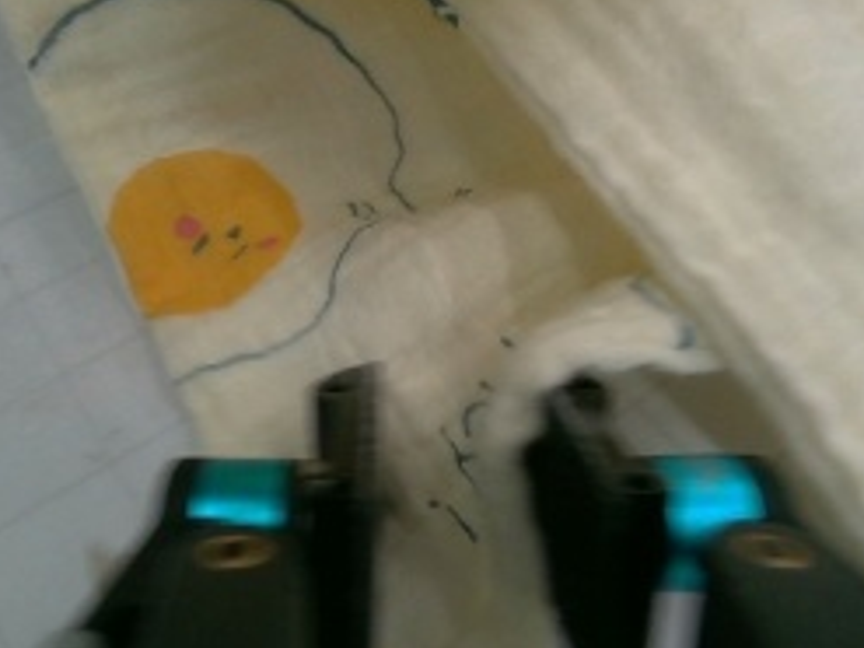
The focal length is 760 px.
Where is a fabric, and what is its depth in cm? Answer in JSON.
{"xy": [351, 218], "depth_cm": 12.7}
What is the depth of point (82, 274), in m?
0.135
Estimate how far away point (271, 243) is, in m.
0.124
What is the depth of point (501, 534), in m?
0.090
